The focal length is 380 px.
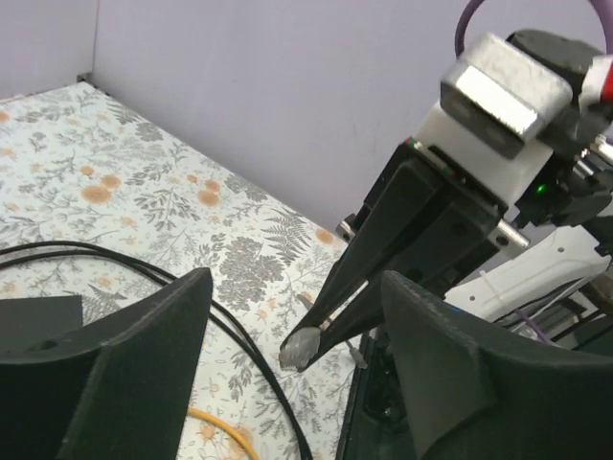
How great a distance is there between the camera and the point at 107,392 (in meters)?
0.07

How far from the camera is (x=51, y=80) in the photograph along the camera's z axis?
706 mm

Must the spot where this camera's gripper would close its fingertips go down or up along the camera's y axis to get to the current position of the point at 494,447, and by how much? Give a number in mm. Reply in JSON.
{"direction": "down", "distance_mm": 22}

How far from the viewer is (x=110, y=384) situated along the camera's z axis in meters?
0.07

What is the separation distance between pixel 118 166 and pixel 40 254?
0.23m

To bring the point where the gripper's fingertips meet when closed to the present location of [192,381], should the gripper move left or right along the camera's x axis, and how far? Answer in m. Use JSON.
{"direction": "left", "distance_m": 0.035}

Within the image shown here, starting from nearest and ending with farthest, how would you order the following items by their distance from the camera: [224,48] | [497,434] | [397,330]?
[497,434], [397,330], [224,48]

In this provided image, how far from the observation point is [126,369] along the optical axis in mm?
79

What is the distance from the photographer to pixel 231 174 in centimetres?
76.1

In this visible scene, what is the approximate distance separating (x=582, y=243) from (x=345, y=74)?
1.447 feet

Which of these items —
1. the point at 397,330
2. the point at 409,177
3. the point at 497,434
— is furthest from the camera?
the point at 409,177

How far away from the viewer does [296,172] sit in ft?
2.54

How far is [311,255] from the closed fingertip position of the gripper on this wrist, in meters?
0.55

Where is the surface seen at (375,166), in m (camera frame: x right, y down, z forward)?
(0.147, -0.129, 0.720)

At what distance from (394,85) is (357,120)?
0.281 ft

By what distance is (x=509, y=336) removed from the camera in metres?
0.08

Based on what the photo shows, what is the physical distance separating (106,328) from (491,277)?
0.49 m

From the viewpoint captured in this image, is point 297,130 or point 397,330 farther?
point 297,130

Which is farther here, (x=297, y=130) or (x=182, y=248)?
(x=297, y=130)

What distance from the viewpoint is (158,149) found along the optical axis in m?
0.71

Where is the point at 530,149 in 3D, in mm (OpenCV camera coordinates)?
(103, -38, 165)

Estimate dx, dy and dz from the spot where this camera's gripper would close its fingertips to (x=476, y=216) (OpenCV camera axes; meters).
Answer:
(0.084, -0.026, 0.024)

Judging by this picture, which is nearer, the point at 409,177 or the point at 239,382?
the point at 409,177

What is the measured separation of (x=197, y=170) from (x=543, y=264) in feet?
1.91

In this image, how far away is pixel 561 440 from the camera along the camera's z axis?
0.175ft

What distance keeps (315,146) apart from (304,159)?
38 millimetres

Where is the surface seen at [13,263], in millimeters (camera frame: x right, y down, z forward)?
(-332, 34, 432)
